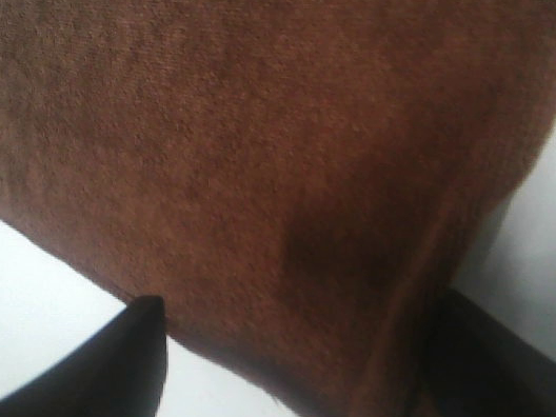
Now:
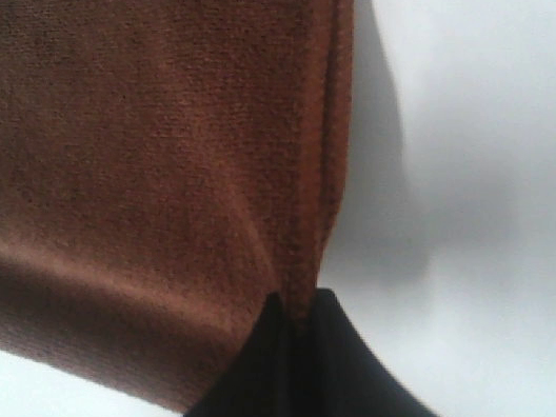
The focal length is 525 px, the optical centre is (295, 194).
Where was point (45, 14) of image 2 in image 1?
out of view
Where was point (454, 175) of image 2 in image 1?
out of view
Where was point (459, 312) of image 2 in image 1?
out of view
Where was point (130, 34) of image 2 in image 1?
out of view
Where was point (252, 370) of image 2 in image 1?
on the gripper
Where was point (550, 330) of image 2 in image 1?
out of view
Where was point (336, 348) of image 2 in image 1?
on the gripper
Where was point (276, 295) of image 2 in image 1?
on the gripper
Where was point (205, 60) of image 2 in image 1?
out of view
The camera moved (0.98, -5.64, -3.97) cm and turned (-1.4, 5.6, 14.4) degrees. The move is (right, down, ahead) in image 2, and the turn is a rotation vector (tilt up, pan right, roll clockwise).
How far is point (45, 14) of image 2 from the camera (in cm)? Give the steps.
Match in image 1: out of view, so can't triangulate
Depth ≈ 16.4 cm
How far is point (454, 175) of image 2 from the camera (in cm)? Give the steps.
Match in image 1: out of view, so can't triangulate
Depth ≈ 13.0 cm
